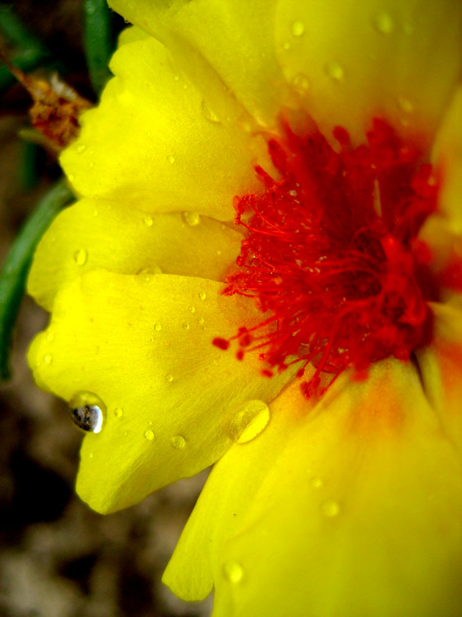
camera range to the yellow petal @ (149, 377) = 4.4 centimetres
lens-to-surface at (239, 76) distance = 4.3 centimetres
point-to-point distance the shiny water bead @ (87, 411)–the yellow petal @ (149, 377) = 0.4 centimetres
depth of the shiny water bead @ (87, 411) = 4.5 centimetres
